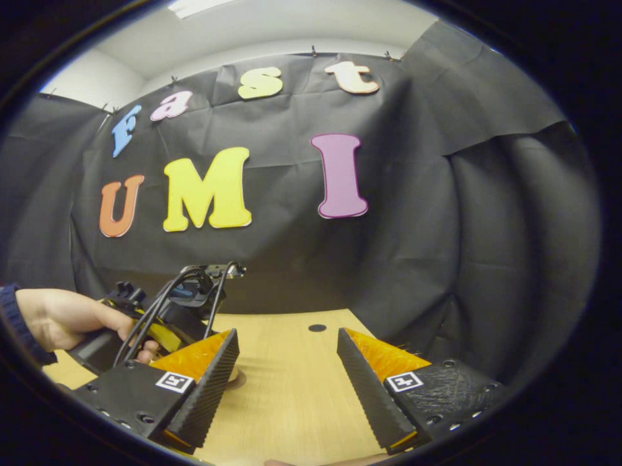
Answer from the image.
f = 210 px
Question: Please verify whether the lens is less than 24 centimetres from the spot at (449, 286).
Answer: No.

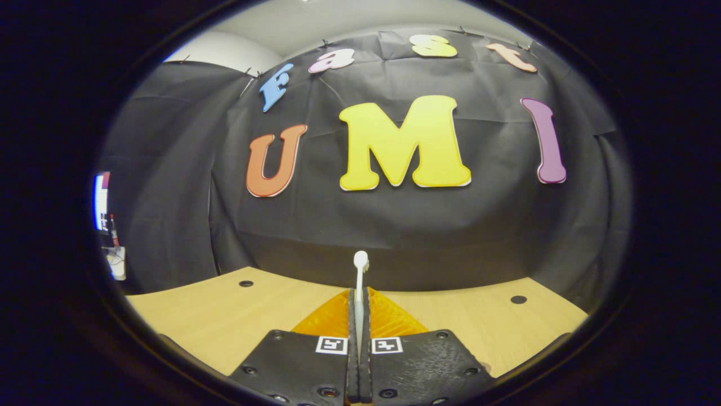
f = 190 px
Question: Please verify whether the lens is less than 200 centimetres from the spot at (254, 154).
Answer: Yes.

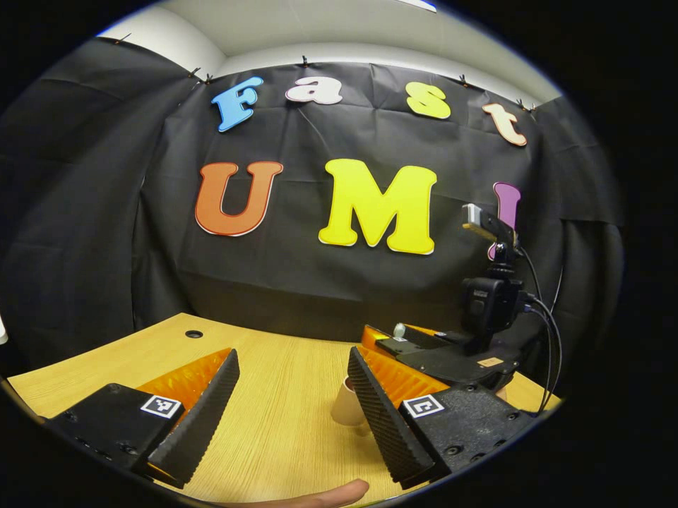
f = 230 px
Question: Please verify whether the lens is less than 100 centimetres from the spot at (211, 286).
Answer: Yes.

